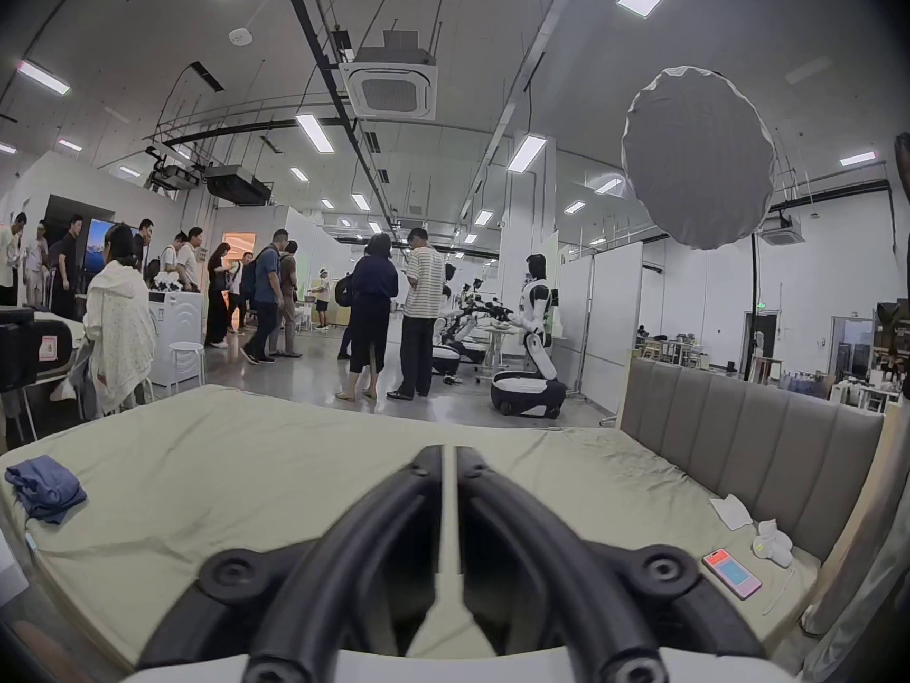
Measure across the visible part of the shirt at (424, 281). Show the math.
Physical span ≈ 75.8 cm
Edge pixels: (423, 318), (426, 246)
Span in pixels = √((426 - 423)² + (318 - 246)²) = 72 px
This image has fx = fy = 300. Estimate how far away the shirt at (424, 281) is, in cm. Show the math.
Depth = focal length · physical span / span in pixels = 300 · 75.8 / 72 = 315.8 cm
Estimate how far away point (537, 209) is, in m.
6.34
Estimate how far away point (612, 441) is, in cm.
108.2
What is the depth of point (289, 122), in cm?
382.6
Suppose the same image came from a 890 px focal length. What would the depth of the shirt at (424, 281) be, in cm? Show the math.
Depth = focal length · physical span / span in pixels = 890 · 75.8 / 72 = 937.0 cm
